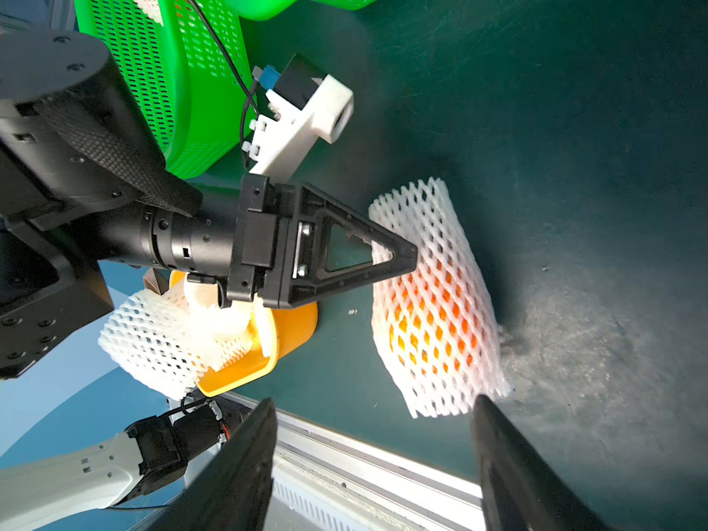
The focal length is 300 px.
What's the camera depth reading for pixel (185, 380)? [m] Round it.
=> 0.35 m.
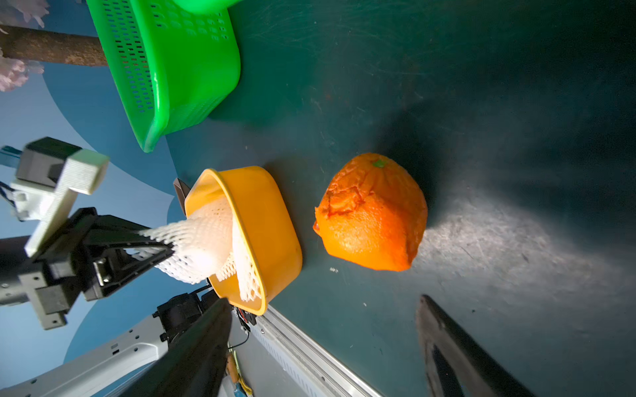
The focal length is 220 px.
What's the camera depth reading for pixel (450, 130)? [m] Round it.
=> 0.13 m.
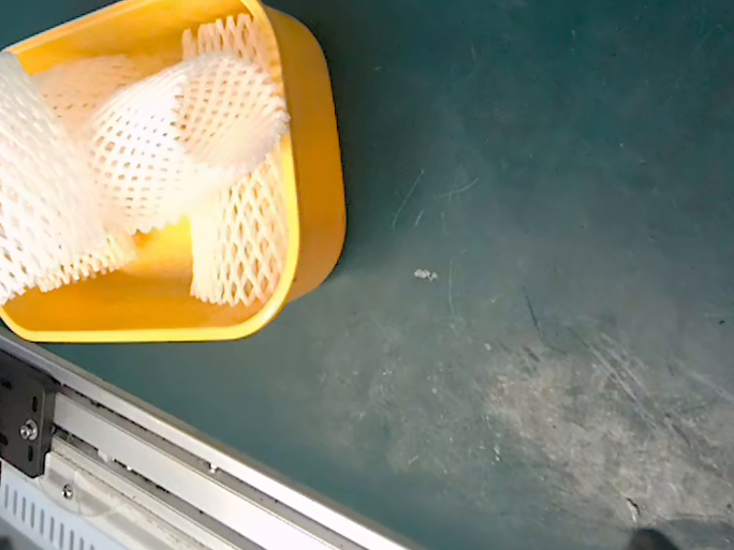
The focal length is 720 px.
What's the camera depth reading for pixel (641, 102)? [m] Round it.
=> 0.31 m.
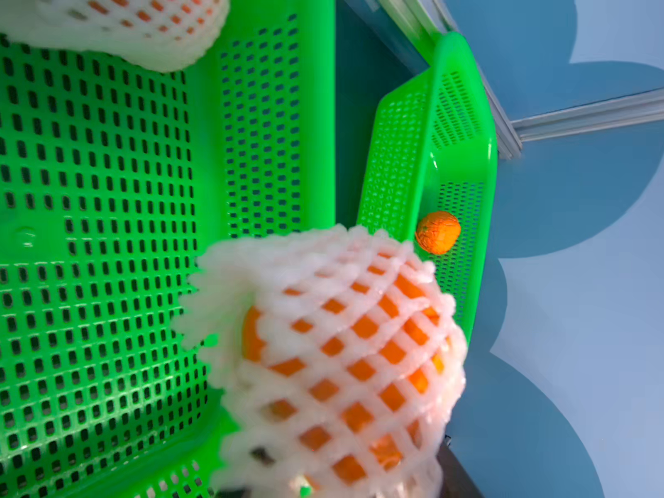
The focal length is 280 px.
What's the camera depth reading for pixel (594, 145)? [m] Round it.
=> 0.51 m.
